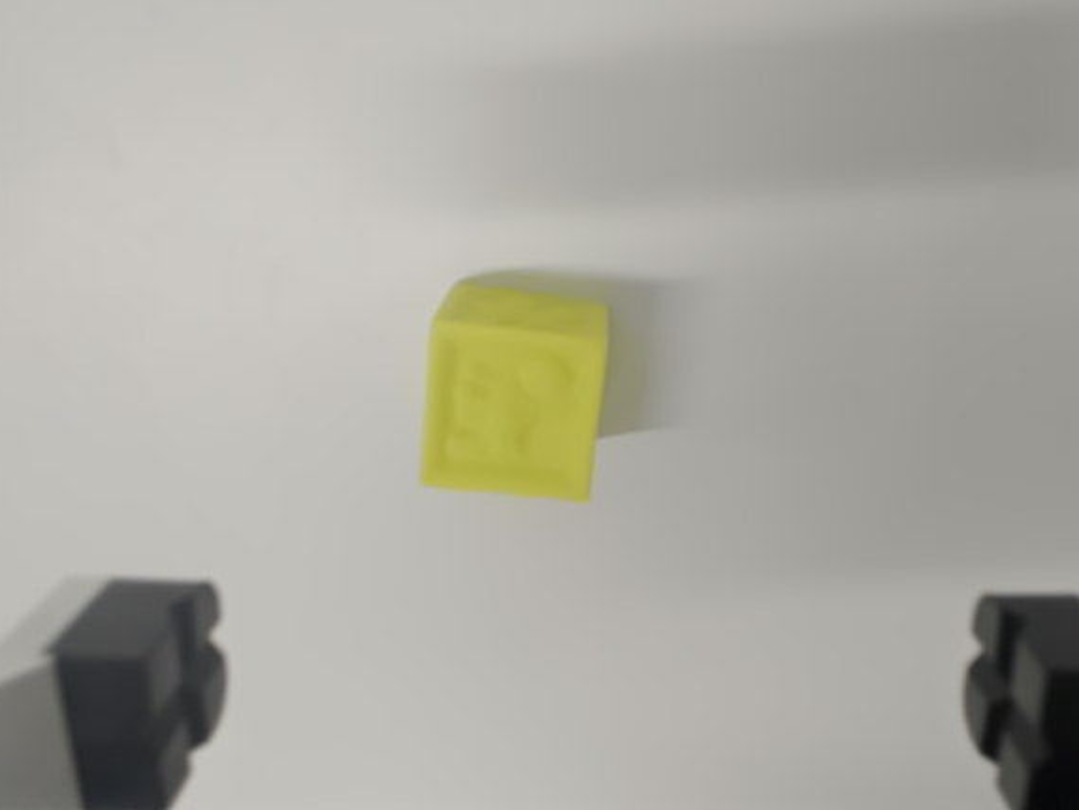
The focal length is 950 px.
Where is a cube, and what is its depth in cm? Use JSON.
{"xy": [516, 356], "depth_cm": 29.0}
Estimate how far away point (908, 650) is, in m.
0.37
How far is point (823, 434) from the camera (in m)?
0.35
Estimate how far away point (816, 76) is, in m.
0.32
